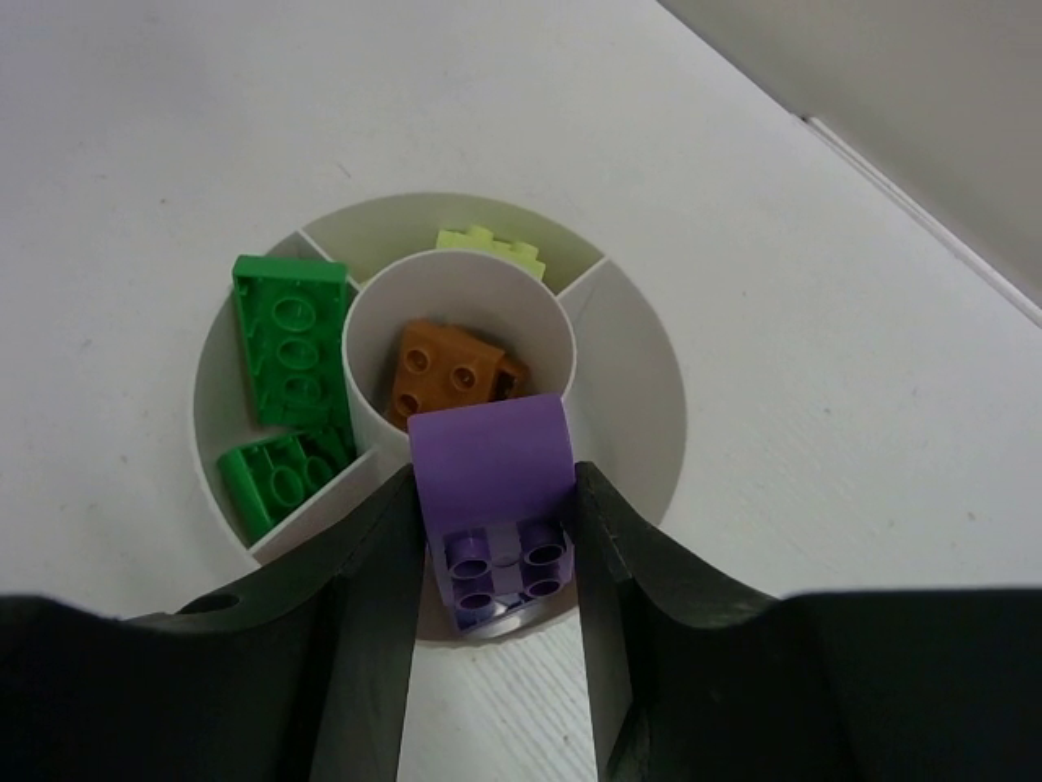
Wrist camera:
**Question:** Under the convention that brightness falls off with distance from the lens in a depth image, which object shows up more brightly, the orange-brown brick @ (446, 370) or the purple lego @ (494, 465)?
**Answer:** The purple lego.

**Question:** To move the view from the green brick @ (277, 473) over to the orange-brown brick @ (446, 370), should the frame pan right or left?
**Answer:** Right.

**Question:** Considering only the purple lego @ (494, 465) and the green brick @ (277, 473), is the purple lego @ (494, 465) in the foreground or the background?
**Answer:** The foreground.

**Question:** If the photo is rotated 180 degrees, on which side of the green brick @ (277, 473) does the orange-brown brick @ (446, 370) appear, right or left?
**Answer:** Left.

